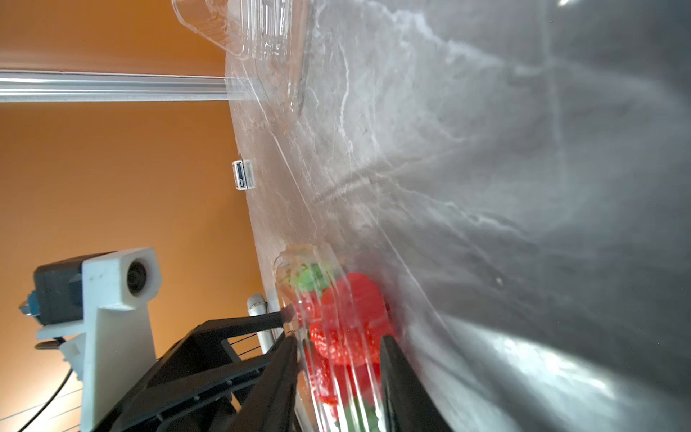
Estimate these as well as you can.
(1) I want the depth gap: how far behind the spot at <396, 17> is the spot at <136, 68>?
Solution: roughly 48.8 cm
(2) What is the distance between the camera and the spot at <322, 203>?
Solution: roughly 17.7 cm
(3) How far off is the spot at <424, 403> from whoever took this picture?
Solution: roughly 6.2 cm
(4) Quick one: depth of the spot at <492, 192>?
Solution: roughly 6.6 cm
